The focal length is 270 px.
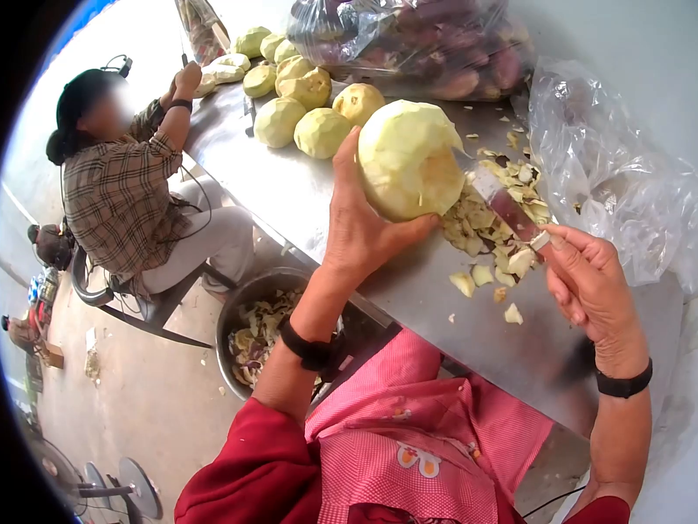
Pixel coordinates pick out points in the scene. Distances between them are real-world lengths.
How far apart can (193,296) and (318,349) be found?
1.349 metres

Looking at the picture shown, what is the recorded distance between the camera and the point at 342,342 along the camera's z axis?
1.060 ft

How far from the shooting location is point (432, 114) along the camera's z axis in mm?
214

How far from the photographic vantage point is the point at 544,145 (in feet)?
0.944

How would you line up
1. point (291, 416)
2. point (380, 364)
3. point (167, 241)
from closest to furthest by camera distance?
point (291, 416) → point (380, 364) → point (167, 241)

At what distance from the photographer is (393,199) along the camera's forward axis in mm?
242

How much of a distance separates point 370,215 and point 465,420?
410 mm

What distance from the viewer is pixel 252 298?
111.6 centimetres

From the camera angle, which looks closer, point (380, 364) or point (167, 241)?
point (380, 364)

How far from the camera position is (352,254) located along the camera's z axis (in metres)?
0.254

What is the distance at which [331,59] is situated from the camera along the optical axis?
38.5 centimetres

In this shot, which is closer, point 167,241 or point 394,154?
point 394,154

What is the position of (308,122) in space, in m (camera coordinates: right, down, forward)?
(-0.069, -0.209, 0.366)

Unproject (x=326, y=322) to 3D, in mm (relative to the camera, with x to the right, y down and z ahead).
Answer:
(-23, 60, 268)

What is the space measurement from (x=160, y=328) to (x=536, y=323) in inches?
46.17

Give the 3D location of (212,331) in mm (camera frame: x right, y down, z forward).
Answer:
(-701, 337, 1196)

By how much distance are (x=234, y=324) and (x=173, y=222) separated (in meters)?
0.547

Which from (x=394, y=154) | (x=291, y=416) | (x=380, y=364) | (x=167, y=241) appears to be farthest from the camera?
(x=167, y=241)

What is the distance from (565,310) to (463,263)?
13.1 centimetres

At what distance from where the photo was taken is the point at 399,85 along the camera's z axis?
0.397m

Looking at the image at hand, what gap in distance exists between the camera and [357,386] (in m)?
0.446

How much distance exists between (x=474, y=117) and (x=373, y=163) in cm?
34.4
